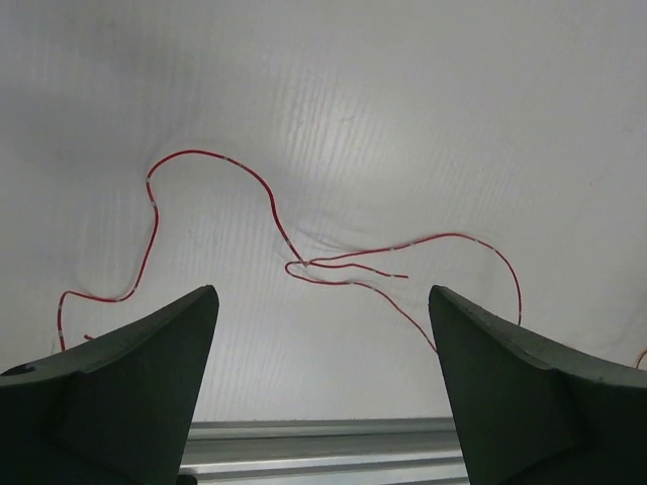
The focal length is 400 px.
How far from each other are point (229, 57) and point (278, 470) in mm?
301

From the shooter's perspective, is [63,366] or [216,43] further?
[216,43]

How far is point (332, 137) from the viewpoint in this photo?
0.221 m

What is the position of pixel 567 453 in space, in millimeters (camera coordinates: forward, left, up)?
(63, -42, -31)

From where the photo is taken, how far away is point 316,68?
8.06 inches

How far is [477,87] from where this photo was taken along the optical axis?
23.0cm

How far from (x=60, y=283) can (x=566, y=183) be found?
333 mm

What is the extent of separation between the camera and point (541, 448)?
70mm

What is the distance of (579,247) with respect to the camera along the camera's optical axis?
30.3 cm

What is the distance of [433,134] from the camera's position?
23.6 cm

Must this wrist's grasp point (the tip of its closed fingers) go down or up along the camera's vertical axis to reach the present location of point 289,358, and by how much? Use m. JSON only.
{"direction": "down", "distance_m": 0.053}

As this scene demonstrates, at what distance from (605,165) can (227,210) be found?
26.9cm

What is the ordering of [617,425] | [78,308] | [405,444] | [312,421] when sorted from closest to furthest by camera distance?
[617,425] → [78,308] → [312,421] → [405,444]

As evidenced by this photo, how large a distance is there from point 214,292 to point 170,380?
0.047m

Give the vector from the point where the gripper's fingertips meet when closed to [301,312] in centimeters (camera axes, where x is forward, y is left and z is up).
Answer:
(11.5, 0.6, -2.0)

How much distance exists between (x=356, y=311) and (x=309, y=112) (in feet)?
0.447

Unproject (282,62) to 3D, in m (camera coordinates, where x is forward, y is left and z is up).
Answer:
(0.199, 0.015, 0.101)

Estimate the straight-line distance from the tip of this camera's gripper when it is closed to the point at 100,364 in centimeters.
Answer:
8.2

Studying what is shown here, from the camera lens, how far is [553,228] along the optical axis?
289 millimetres

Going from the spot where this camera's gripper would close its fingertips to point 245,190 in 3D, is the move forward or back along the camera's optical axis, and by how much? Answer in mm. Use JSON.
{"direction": "forward", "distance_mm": 72}

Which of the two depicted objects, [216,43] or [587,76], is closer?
[216,43]

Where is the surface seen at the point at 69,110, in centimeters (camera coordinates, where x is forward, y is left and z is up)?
(18.5, 11.4, 7.0)

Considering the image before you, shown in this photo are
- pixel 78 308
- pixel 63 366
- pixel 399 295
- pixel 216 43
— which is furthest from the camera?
pixel 399 295

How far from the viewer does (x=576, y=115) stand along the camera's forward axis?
0.254 m

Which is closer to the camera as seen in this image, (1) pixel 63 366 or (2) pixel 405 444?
(1) pixel 63 366

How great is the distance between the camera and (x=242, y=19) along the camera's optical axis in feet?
0.615

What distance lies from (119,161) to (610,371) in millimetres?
211
